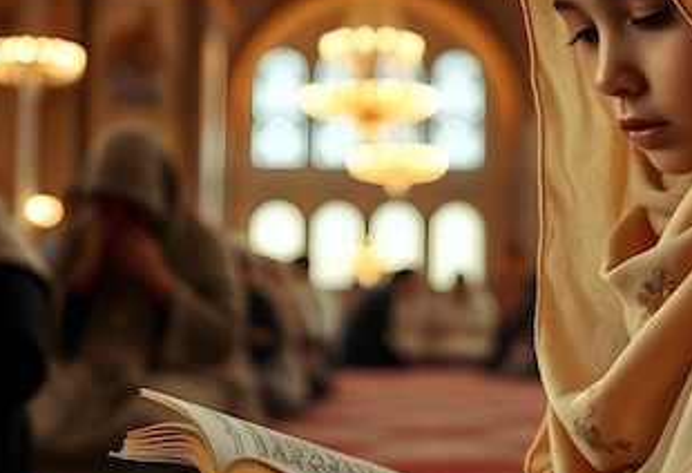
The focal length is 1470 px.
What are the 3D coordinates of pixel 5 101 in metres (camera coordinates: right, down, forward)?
(-3.04, -1.21, 13.42)

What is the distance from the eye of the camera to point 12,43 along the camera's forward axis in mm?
12690

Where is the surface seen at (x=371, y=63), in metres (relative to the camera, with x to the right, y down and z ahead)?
(0.33, -2.27, 19.25)

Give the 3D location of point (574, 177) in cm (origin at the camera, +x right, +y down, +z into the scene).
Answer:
(26, -7, 164)

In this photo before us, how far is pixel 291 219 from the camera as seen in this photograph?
2679 cm

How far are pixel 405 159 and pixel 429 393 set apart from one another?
10.2 meters

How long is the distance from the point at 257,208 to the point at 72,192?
69.5 feet

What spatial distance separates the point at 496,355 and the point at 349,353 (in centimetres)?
150

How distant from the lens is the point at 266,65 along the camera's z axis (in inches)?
1051

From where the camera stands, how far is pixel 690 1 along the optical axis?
122 cm

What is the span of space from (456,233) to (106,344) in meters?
20.9

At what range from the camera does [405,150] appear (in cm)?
2106

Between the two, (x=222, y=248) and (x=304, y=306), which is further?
(x=304, y=306)

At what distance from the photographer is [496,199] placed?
25.9m

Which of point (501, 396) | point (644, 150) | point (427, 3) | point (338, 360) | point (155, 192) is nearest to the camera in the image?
point (644, 150)

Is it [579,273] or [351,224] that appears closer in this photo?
[579,273]

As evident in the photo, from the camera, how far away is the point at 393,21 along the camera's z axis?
922 inches

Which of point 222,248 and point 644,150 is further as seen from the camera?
point 222,248

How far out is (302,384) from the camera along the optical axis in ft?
26.8

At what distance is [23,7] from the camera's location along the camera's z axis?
13396 millimetres

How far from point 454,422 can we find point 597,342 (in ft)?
21.8

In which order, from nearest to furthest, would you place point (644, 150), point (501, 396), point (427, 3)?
point (644, 150), point (501, 396), point (427, 3)

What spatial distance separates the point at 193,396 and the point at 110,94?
10628mm
